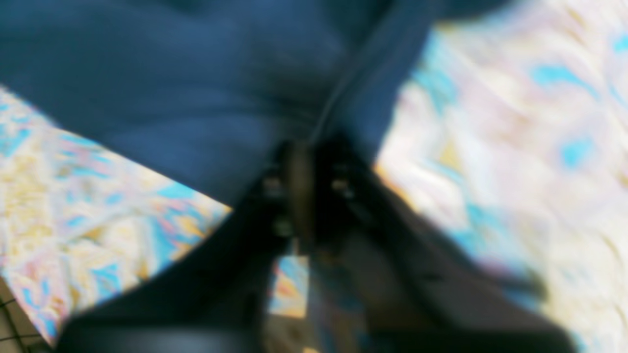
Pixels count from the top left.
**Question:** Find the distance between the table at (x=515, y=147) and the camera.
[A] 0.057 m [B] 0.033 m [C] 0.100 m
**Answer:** [C]

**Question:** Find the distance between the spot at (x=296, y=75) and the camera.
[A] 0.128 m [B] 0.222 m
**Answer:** [A]

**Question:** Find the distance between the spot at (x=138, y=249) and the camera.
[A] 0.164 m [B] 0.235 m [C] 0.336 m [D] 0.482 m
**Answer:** [A]

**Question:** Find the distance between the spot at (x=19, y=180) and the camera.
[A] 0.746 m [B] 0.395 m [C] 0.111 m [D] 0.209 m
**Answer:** [D]

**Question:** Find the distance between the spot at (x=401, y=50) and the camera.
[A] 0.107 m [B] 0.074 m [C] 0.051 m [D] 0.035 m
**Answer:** [A]

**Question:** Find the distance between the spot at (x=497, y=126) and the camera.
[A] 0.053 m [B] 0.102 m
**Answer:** [B]

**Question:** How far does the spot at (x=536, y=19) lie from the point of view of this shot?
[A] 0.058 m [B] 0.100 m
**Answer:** [B]

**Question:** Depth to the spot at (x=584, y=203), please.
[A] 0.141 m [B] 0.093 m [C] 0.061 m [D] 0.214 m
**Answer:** [B]

